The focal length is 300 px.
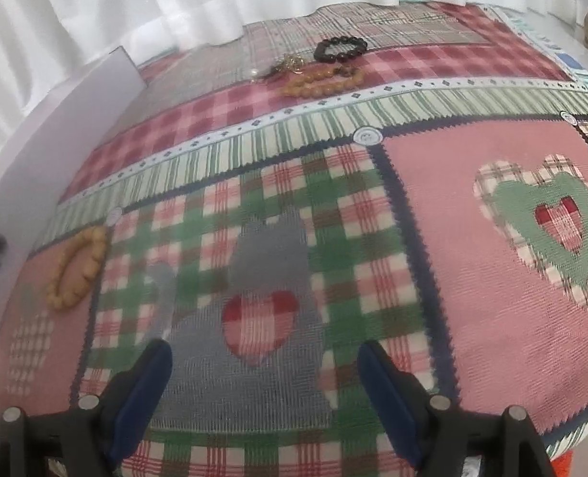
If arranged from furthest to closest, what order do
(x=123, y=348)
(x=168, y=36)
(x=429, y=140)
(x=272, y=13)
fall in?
1. (x=168, y=36)
2. (x=272, y=13)
3. (x=429, y=140)
4. (x=123, y=348)

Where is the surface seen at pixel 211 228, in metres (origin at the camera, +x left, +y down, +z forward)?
(0.061, -0.008, 0.211)

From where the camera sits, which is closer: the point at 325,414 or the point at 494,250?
the point at 325,414

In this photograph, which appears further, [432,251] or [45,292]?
[45,292]

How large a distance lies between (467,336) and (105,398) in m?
0.162

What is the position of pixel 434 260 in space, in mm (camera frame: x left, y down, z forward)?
(-82, 11, 157)

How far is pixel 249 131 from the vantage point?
26.1 cm

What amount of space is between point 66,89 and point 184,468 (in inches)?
27.44

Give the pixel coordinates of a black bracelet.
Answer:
(341,48)

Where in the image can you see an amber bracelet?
[324, 80]

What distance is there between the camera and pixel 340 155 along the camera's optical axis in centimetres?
21.5

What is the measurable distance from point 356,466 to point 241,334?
0.098 meters

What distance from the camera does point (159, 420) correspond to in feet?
0.453

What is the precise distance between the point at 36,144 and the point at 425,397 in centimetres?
45.9

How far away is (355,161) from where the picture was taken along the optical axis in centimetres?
20.9

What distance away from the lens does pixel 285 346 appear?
15.3 cm

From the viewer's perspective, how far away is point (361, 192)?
0.193 m

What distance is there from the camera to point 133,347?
17.2 centimetres

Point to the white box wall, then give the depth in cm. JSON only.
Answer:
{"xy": [43, 155], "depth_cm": 28.0}

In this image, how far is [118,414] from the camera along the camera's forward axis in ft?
0.191

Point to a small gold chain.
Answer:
(286, 64)

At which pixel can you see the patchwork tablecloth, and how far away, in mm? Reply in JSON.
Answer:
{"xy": [461, 218], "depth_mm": 166}
